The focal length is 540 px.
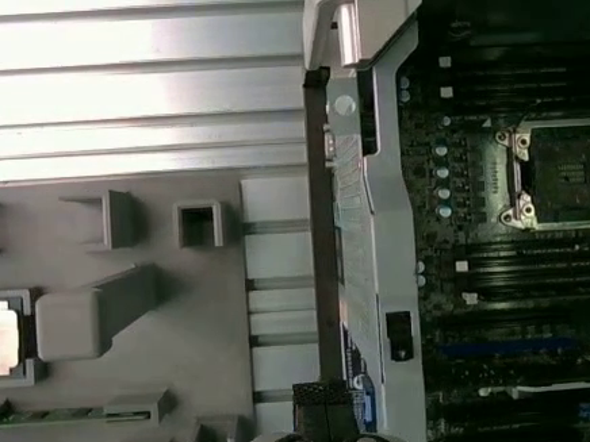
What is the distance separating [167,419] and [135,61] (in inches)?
9.99

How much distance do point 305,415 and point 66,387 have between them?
0.29 metres

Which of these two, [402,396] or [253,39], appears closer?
[402,396]

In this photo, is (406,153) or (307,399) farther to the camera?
(406,153)

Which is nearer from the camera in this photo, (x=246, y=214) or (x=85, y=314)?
(x=85, y=314)

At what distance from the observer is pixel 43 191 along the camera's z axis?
0.37m

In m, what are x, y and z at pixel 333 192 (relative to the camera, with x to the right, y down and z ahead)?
(0.026, -0.019, 0.360)

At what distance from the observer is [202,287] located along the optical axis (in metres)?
0.38

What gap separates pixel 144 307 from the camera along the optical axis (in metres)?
0.35

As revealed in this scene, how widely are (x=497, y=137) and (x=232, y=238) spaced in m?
0.20

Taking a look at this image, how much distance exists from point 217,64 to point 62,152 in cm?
12.7

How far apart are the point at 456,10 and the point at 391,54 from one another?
0.09 metres

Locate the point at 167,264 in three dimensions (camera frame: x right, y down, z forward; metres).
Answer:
(-0.089, 0.030, 0.376)

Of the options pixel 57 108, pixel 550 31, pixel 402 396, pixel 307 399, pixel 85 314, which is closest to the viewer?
pixel 307 399

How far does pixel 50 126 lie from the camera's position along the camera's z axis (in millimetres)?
379

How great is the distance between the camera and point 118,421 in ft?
1.16

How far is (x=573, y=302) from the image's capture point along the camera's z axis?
14.52 inches

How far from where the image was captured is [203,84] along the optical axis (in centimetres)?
38.0

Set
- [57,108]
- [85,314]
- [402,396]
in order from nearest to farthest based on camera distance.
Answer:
1. [402,396]
2. [85,314]
3. [57,108]

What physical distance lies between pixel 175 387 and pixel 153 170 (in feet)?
0.50

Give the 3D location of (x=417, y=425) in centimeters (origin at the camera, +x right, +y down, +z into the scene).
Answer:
(4.8, 8.1, 21.6)

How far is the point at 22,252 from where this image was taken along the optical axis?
37.2 cm

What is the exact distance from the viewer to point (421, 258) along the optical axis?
365mm
